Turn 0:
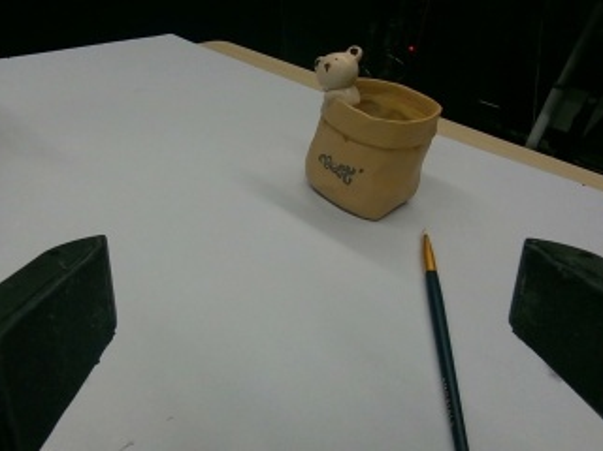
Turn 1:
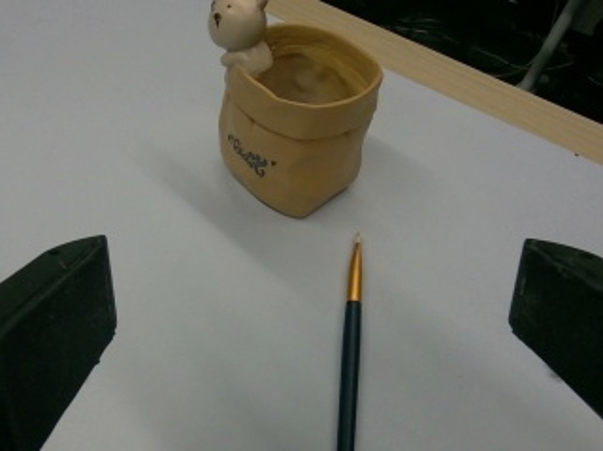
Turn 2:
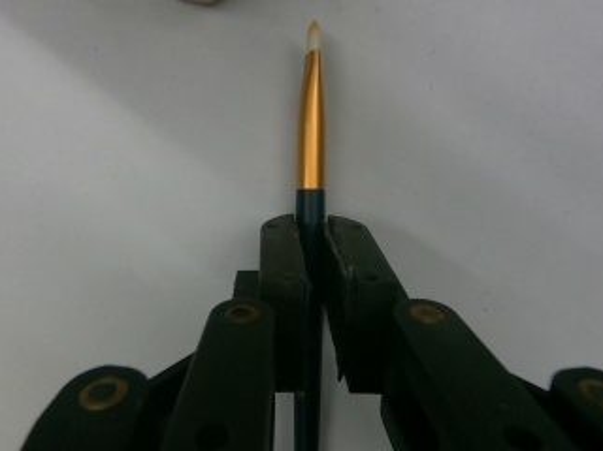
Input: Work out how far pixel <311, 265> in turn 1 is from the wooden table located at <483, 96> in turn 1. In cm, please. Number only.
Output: 25.4
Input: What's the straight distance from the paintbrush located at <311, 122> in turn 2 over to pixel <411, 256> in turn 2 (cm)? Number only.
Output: 4.9
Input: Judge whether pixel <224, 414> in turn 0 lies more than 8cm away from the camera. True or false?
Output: True
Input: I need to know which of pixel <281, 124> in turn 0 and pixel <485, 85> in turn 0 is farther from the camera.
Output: pixel <485, 85> in turn 0
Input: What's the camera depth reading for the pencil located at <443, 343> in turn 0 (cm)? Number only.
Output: 21.1
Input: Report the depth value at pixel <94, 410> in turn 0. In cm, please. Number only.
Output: 17.0
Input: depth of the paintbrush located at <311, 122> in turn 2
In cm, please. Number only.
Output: 9.3
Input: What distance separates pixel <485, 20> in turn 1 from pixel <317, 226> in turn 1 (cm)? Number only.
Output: 198.2
